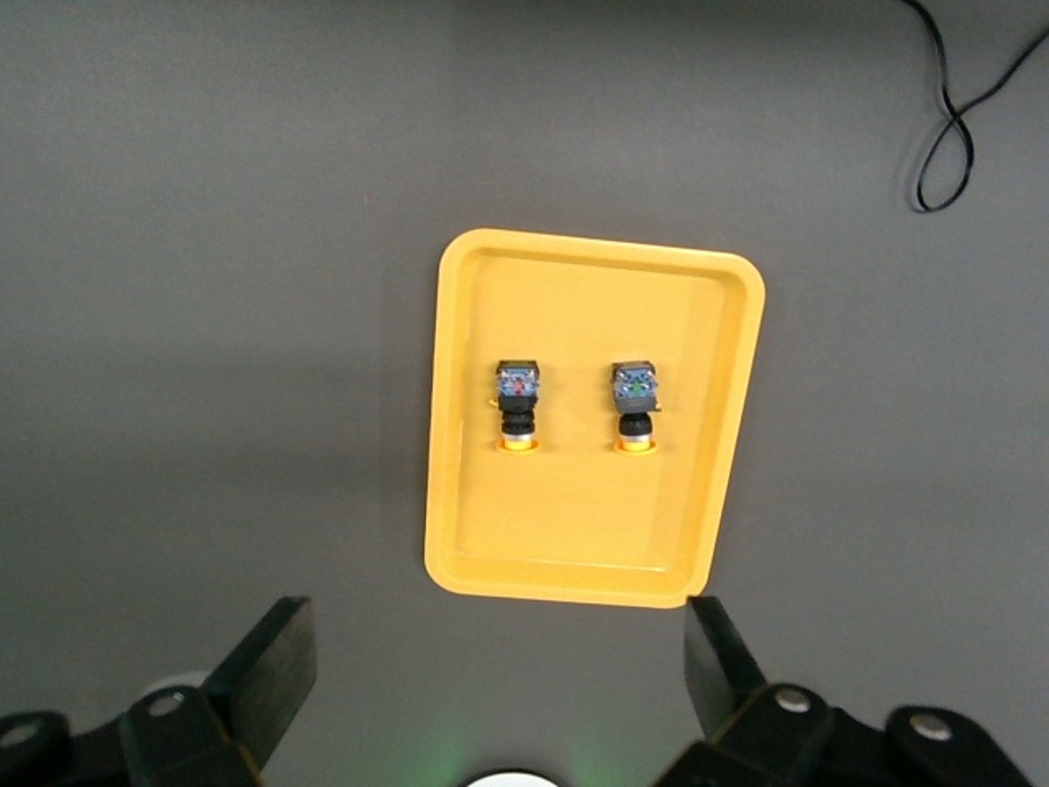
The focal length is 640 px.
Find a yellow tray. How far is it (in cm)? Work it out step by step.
Position in the image: (569, 520)
Opposite edges: (433, 406), (736, 437)
Apparent size = sqrt((736 - 433)^2 + (437 - 406)^2) = 305 px
True size ≈ 26.4 cm
Distance = focal length * true size / apparent size = 640 * 26.4 / 305 = 55.4 cm
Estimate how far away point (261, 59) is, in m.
0.485
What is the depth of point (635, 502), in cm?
59.9
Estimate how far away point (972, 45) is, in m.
0.488
